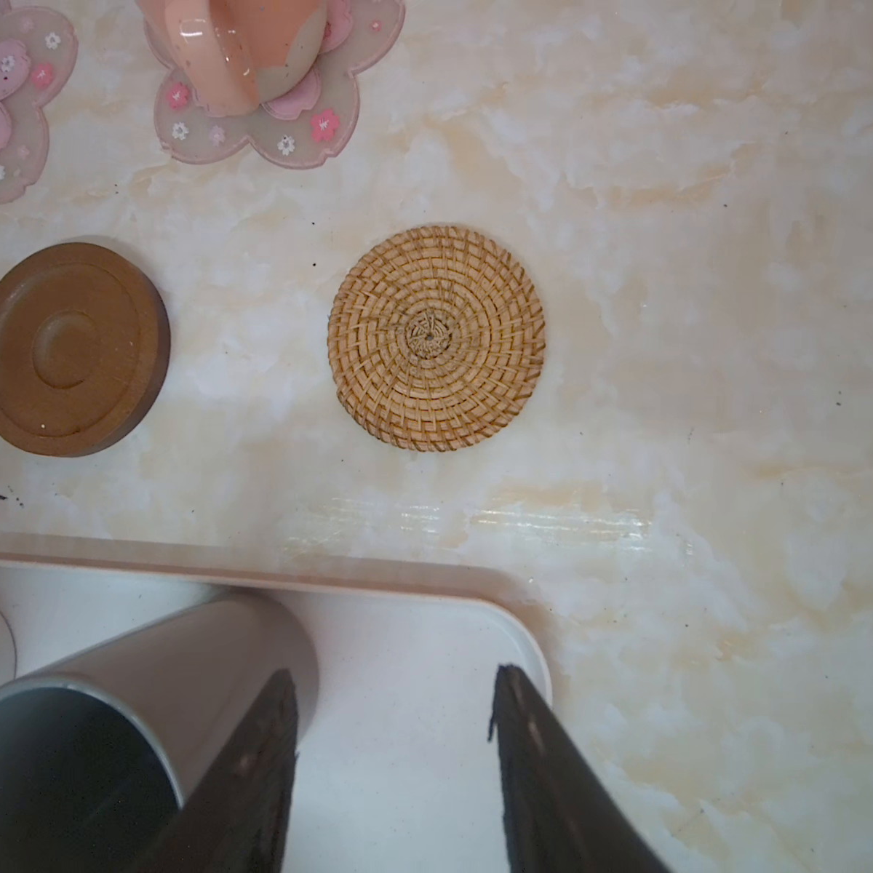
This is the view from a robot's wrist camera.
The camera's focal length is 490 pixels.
The brown coaster @ (69,353) sits 26cm from the camera.
The tan rattan coaster @ (438,343) measures 11cm across.
